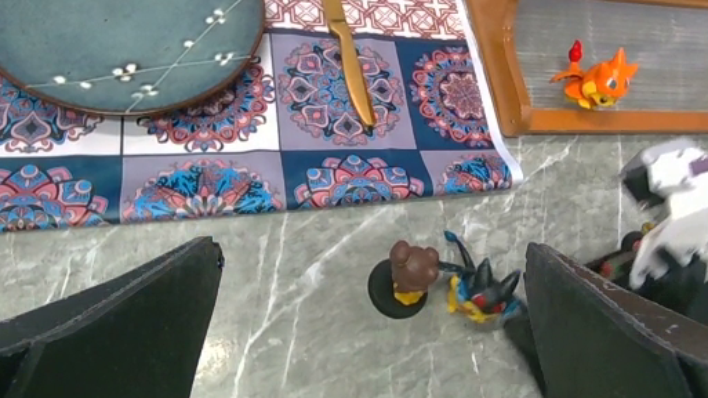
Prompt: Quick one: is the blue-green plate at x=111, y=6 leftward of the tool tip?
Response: yes

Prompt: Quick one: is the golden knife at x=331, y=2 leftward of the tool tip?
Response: yes

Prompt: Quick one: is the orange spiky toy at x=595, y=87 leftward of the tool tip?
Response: no

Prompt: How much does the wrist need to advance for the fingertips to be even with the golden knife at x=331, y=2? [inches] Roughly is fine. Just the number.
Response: 15

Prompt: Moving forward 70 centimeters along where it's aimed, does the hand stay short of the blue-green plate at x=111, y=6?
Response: no

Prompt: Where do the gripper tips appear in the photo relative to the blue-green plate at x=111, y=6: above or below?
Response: below

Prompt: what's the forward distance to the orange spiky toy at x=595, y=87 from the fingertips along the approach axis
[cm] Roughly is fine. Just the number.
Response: 28

